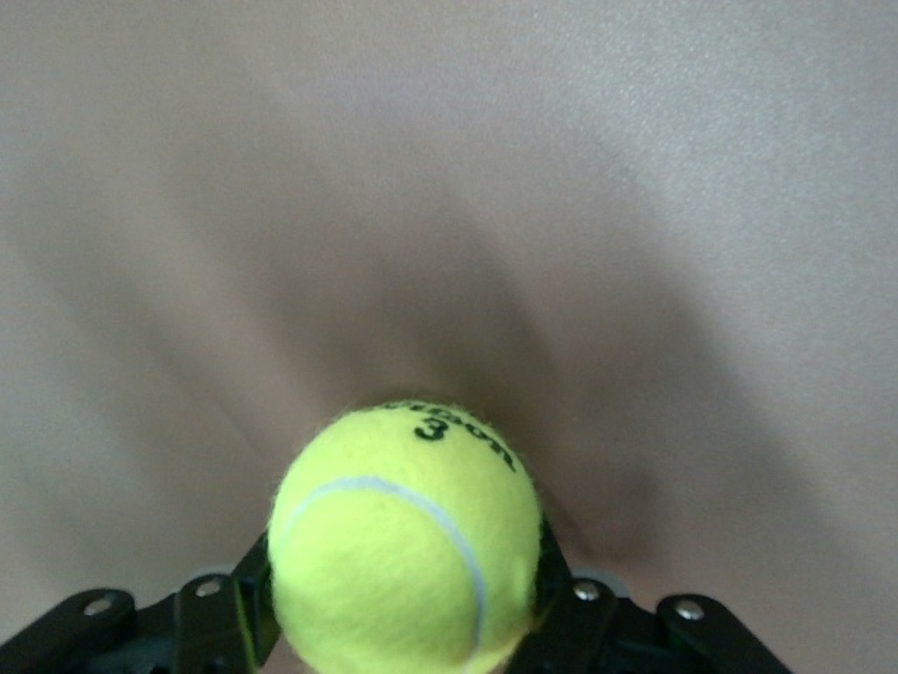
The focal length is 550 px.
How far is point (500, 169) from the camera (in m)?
0.134
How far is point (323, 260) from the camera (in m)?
0.151
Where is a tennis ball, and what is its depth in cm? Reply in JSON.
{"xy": [407, 518], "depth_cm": 11.1}
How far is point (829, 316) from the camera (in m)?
0.125
